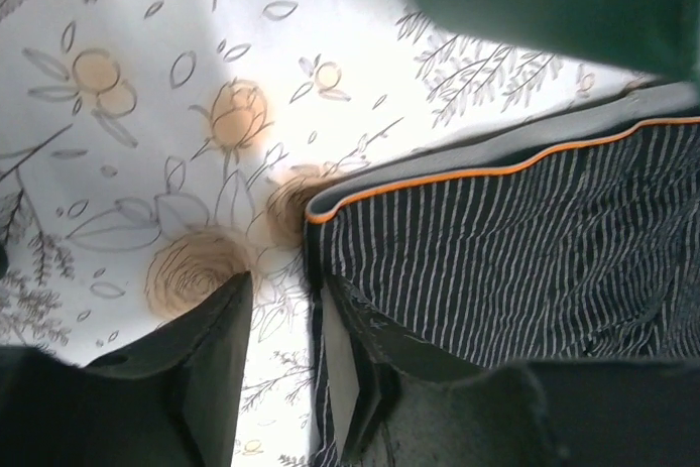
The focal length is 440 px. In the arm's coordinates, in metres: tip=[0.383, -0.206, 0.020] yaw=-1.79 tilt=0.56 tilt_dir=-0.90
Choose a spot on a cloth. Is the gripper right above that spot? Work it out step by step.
Cloth: at (119, 123)
Where the gripper would land: (275, 273)
Gap right in the picture ~ -0.043 m
Gap up in the picture ~ 0.057 m
Picture right, in the arm's axes = (cos(yaw), sin(yaw)) = (cos(-1.79), sin(-1.79)) = (-0.217, -0.976)
Picture up, in the arm's axes = (-sin(yaw), cos(yaw)) = (0.976, -0.217)
Move = gap right * picture right + gap up * picture up = -0.043 * (-0.217, -0.976) + 0.057 * (0.976, -0.217) = (0.065, 0.030) m
New position = tip + move = (0.383, -0.206) + (0.065, 0.030) = (0.448, -0.176) m
Distance to move = sqrt(0.065**2 + 0.030**2) = 0.072 m
Lined up (within 0.02 m)? 0.072 >= 0.02, so no
